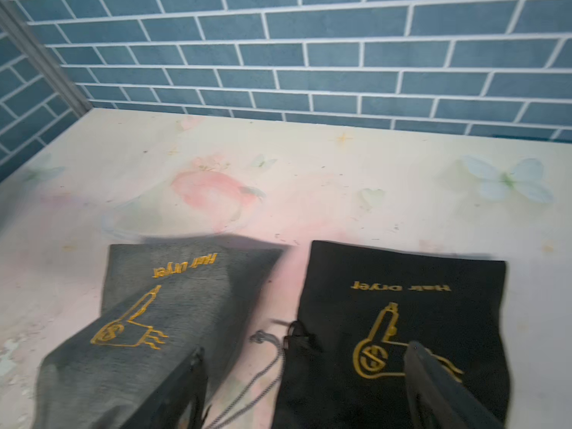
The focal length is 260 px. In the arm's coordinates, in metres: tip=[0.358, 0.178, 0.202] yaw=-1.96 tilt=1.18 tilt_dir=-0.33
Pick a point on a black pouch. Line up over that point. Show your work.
Black pouch: pixel (386, 327)
Going straight down, the gripper lands at: (322, 399)
Error right in the image ~ 0.053 m
Error up in the image ~ 0.044 m
Image right, in the arm's axes = (cos(yaw), sin(yaw)) = (cos(-1.96), sin(-1.96)) = (-0.379, -0.925)
Image up, in the arm's axes = (-sin(yaw), cos(yaw)) = (0.925, -0.379)
Move = error right * image right + error up * image up = 0.053 * (-0.379, -0.925) + 0.044 * (0.925, -0.379) = (0.021, -0.066) m
New position = tip + move = (0.358, 0.178) + (0.021, -0.066) = (0.379, 0.112) m
Length of the move = sqrt(0.021**2 + (-0.066)**2) = 0.069 m
Already lined up (within 0.02 m)? 0.069 >= 0.02, so no
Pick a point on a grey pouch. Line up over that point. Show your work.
Grey pouch: pixel (153, 327)
Going straight down, the gripper lands at: (322, 399)
Error right in the image ~ -0.144 m
Error up in the image ~ 0.047 m
Image right, in the arm's axes = (cos(yaw), sin(yaw)) = (cos(-1.96), sin(-1.96)) = (-0.379, -0.925)
Image up, in the arm's axes = (-sin(yaw), cos(yaw)) = (0.925, -0.379)
Move = error right * image right + error up * image up = -0.144 * (-0.379, -0.925) + 0.047 * (0.925, -0.379) = (0.098, 0.115) m
New position = tip + move = (0.358, 0.178) + (0.098, 0.115) = (0.456, 0.293) m
Length of the move = sqrt(0.098**2 + 0.115**2) = 0.151 m
Already lined up (within 0.02 m)? 0.151 >= 0.02, so no
